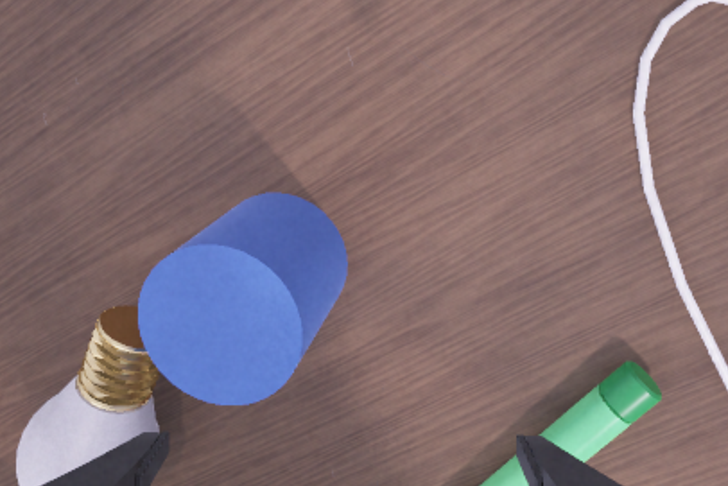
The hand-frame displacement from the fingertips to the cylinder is 0.03 m left, 0.01 m up and 0.06 m forward.
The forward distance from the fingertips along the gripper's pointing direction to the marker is 0.09 m.
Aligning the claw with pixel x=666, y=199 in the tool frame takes 0.10 m right and 0.03 m up.
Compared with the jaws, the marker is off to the right.
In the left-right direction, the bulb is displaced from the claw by 0.09 m left.
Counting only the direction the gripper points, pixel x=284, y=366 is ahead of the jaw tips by 0.06 m.
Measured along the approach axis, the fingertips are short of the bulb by 0.10 m.
